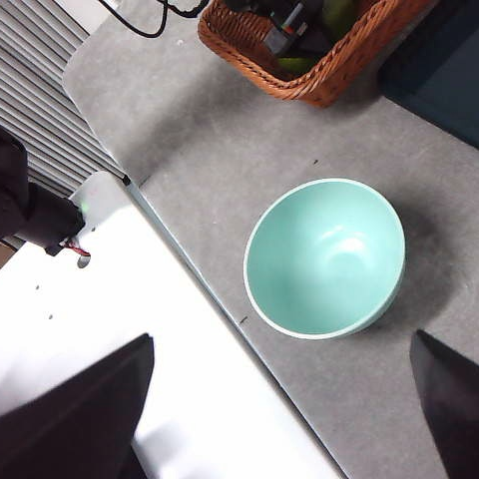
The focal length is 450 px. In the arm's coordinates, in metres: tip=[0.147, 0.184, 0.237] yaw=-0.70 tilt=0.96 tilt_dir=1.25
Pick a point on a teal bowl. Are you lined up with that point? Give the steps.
Teal bowl: pixel (324, 256)
Spot straight below the gripper: (435, 425)
Offset right in the picture ≈ -0.066 m
Offset up in the picture ≈ 0.130 m
Picture right, in the arm's axes = (cos(yaw), sin(yaw)) = (cos(-0.70), sin(-0.70)) = (0.765, -0.644)
Picture up, in the arm's axes = (-sin(yaw), cos(yaw)) = (0.644, 0.765)
Move = offset right · picture right + offset up · picture up = -0.066 · (0.765, -0.644) + 0.130 · (0.644, 0.765) = (0.033, 0.142) m
Target = tip + move = (0.147, 0.184) + (0.033, 0.142) = (0.180, 0.326) m
Distance to move = √(0.033² + 0.142²) = 0.146 m
Lined up (within 0.02 m)? 0.146 ≥ 0.02, so no
